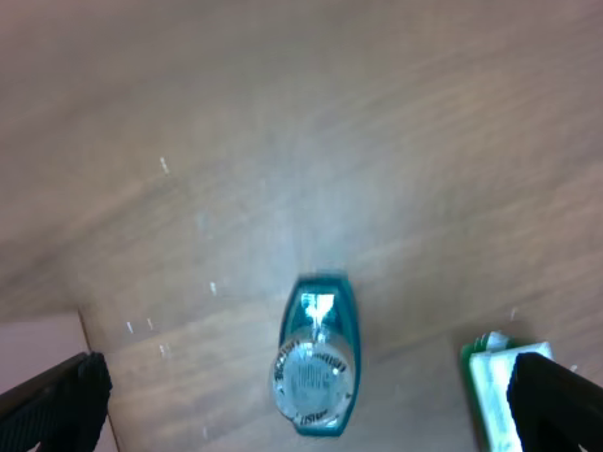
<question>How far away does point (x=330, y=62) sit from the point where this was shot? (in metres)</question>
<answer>0.34 metres.</answer>
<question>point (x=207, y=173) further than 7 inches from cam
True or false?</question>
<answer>True.</answer>
